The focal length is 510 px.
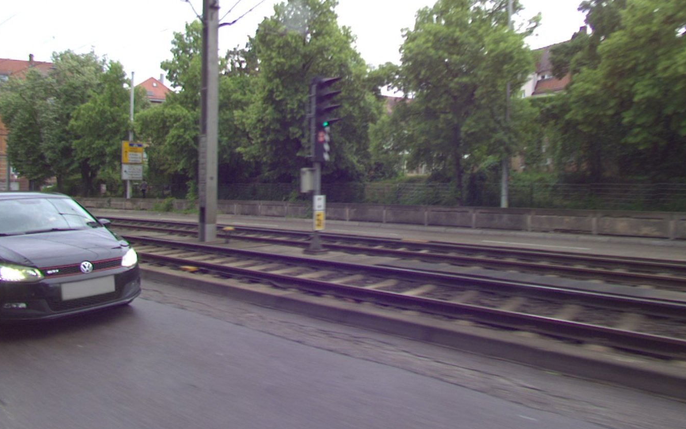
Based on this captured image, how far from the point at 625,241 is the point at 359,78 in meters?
11.7

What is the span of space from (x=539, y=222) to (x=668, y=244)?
3.92 m

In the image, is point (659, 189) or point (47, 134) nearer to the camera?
point (659, 189)

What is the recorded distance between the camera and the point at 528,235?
57.8 ft

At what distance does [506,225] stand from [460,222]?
5.92 feet

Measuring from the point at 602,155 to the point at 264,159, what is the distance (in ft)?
55.4

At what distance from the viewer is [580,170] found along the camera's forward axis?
1065 inches

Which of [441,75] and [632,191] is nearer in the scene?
[441,75]

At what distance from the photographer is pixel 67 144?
139ft

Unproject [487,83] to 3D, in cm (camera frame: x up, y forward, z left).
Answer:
(469, 1845, -531)

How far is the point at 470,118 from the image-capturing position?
64.2ft

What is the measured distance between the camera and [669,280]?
7350 millimetres

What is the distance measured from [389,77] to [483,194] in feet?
25.8

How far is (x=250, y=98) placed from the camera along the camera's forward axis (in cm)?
3377

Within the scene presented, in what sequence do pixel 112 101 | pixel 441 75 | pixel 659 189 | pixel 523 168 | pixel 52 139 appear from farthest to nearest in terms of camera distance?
pixel 52 139
pixel 112 101
pixel 523 168
pixel 659 189
pixel 441 75

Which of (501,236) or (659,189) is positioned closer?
(501,236)

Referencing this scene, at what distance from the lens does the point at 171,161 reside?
33.6 m

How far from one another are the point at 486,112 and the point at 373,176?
50.3ft

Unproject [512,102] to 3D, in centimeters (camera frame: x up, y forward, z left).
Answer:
(439, 2018, -679)

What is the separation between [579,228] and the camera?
17020 millimetres

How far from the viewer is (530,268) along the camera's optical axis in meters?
8.67

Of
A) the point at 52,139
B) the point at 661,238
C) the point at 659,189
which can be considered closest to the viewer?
the point at 661,238

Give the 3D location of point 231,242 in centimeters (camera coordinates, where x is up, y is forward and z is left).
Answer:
(-69, 1303, 286)
